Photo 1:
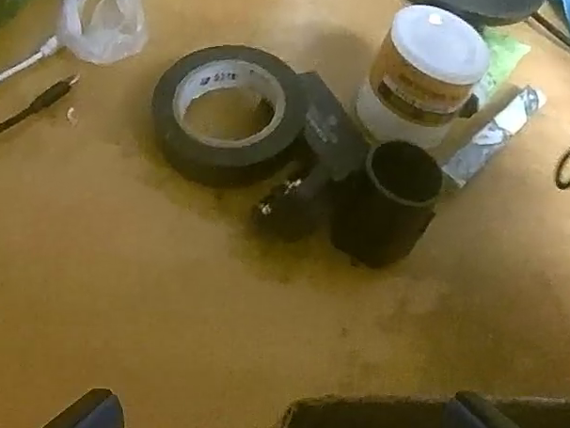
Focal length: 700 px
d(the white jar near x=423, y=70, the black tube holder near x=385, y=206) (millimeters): 80
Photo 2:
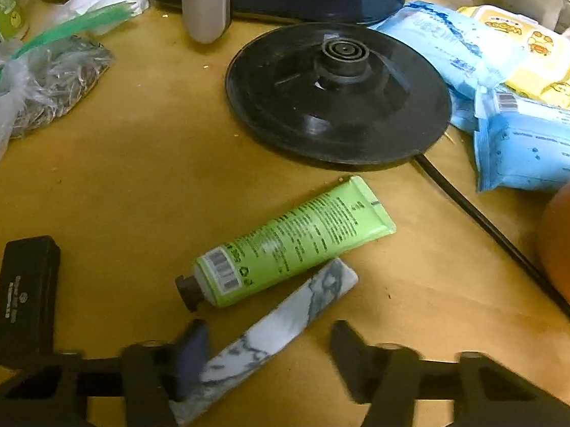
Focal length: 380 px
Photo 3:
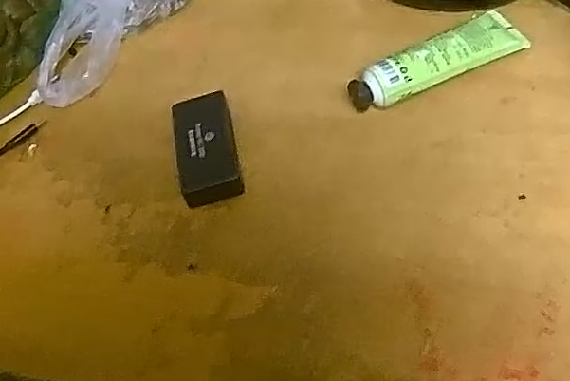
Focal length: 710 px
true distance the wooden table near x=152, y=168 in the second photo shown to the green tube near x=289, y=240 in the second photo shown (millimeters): 101
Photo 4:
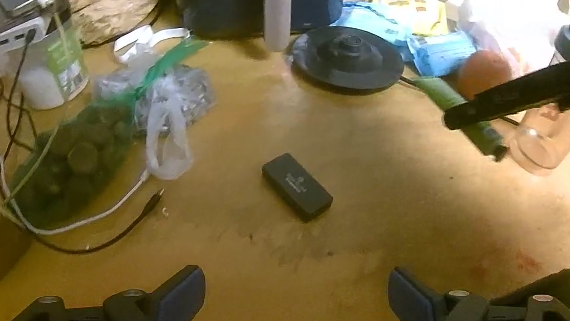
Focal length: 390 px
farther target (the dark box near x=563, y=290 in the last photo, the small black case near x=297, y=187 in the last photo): small black case
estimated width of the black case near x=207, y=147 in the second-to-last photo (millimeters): 35
